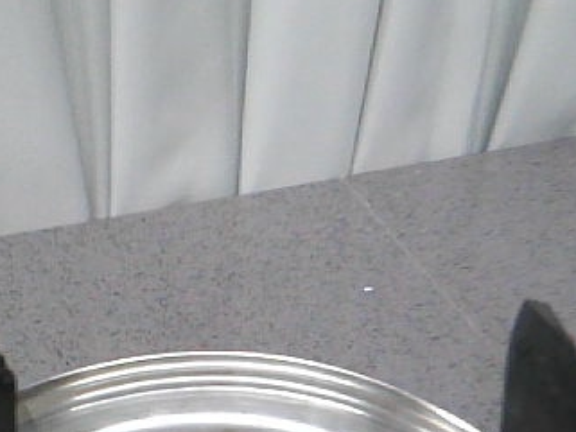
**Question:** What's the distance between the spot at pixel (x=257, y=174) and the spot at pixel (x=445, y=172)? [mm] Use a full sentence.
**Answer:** The distance separating the spot at pixel (x=257, y=174) and the spot at pixel (x=445, y=172) is roughly 154 millimeters.

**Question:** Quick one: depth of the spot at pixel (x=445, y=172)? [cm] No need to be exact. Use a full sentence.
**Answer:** From the lens, the spot at pixel (x=445, y=172) is about 68 centimeters away.

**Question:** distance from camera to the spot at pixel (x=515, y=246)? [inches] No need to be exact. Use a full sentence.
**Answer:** In camera coordinates, the spot at pixel (x=515, y=246) has a depth of 24 inches.

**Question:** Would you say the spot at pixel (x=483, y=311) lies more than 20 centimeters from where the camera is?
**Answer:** yes

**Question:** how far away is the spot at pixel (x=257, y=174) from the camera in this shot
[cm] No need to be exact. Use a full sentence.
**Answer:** The spot at pixel (x=257, y=174) has a depth from the camera of 63 centimeters.

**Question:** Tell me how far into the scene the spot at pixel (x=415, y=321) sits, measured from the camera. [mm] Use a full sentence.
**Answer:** The spot at pixel (x=415, y=321) appears at a camera distance of 537 millimeters.

